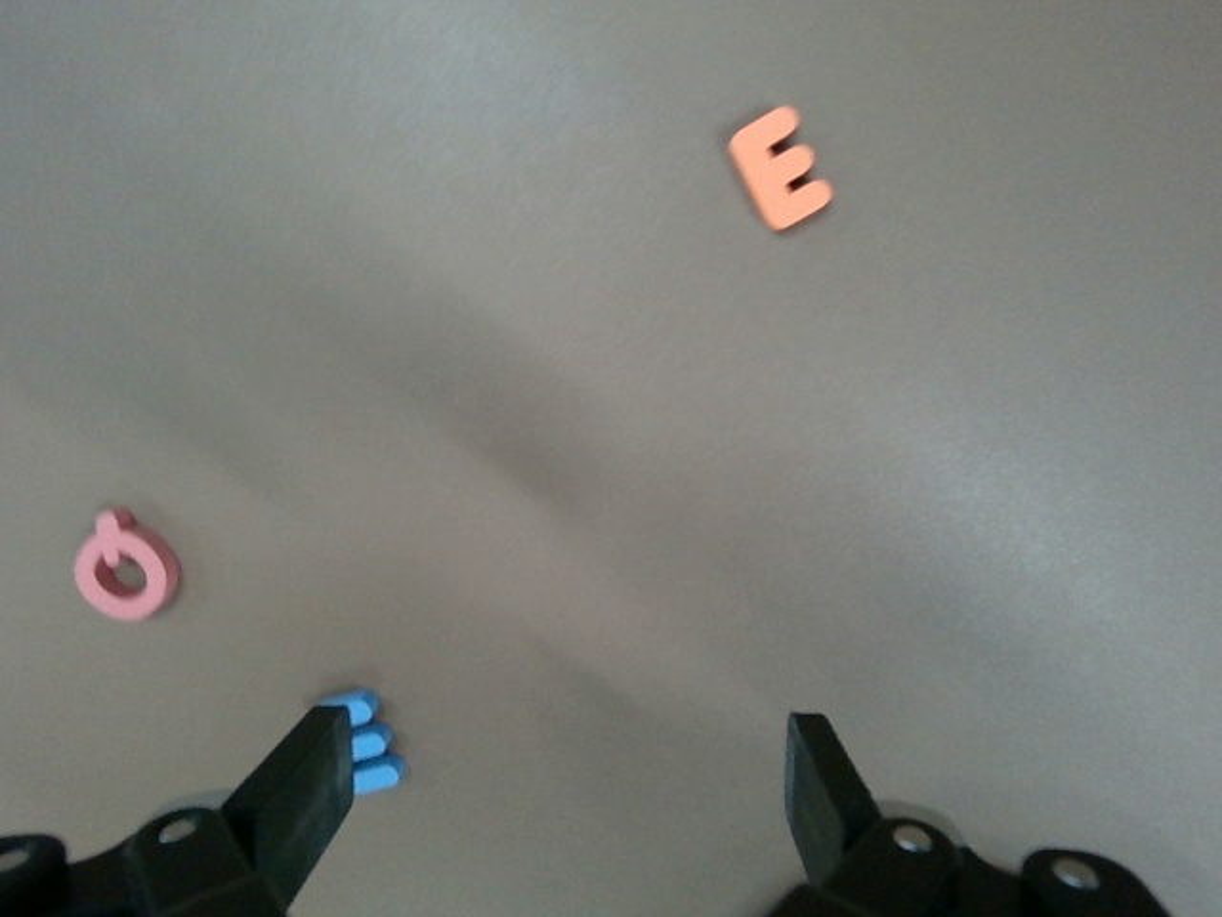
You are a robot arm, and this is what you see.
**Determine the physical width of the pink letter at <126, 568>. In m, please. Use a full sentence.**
The width of the pink letter at <126, 568> is 0.035 metres.

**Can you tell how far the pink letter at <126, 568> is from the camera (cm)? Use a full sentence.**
The pink letter at <126, 568> has a depth from the camera of 26.3 centimetres.

